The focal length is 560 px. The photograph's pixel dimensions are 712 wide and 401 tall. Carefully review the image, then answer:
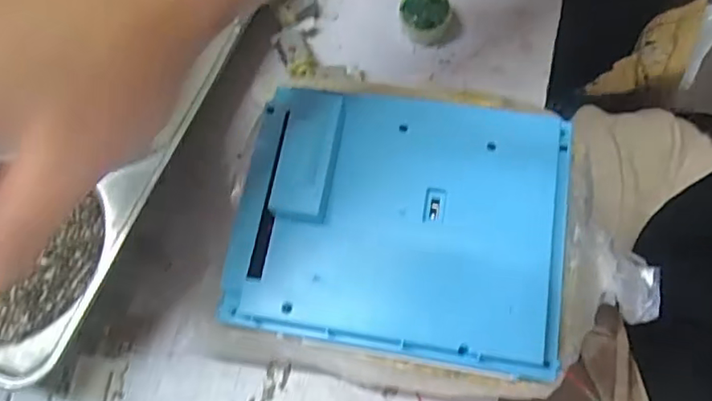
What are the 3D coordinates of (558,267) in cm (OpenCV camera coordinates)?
(9.5, 3.1, 25.9)

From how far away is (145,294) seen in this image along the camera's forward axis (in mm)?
327

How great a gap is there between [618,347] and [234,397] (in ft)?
0.790

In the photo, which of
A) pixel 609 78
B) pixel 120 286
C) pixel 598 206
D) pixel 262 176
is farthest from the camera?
pixel 609 78

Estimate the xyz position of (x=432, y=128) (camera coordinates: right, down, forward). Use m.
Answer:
(0.039, -0.036, 0.280)

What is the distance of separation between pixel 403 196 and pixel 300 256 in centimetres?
5.7

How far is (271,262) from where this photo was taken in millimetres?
263

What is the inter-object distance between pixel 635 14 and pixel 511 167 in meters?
0.531

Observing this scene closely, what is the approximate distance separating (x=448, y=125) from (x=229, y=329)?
5.80 inches

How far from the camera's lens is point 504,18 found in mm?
369

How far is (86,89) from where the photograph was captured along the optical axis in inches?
6.31

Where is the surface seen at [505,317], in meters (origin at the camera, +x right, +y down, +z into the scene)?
(0.066, 0.052, 0.246)

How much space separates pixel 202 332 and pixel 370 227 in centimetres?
10.1

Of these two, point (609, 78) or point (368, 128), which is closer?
point (368, 128)

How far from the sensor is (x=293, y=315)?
10.11 inches

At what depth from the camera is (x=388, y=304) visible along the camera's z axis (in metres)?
0.255

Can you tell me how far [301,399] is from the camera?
0.986 feet

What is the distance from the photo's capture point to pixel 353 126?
0.276 m

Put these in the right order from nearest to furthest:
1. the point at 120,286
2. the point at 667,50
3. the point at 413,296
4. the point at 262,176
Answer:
the point at 413,296 → the point at 262,176 → the point at 120,286 → the point at 667,50

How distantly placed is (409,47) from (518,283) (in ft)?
0.596

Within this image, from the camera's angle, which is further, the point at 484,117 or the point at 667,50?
the point at 667,50

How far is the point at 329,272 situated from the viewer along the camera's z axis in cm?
26.0

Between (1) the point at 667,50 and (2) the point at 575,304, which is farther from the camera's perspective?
(1) the point at 667,50
